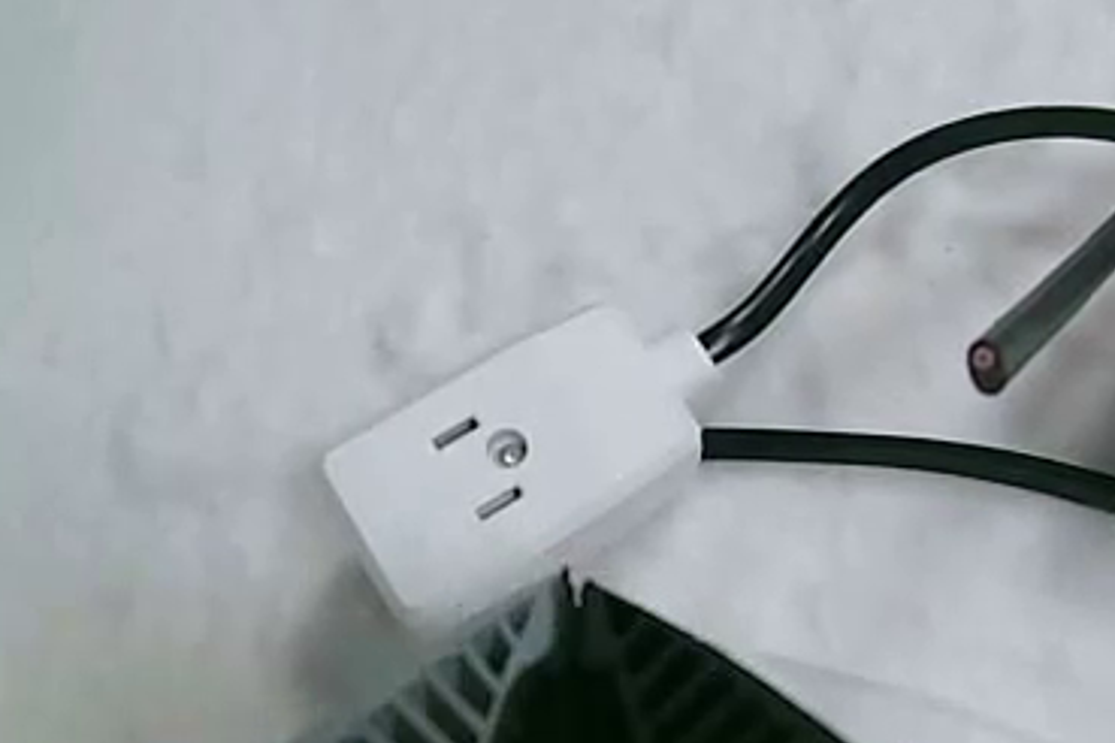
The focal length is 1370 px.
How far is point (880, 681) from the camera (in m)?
0.17
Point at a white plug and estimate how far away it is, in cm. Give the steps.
Location: (497, 478)
Opposite edges: (364, 557), (706, 358)
Span in the image = sqrt((706 - 364)^2 + (557 - 358)^2) = 396 px
Actual span: about 5.1 cm
Distance from the camera = focal length * actual span / span in the image = 1370 * 5.1 / 396 = 17.6 cm
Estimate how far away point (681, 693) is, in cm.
11.4
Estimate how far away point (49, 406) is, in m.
0.21
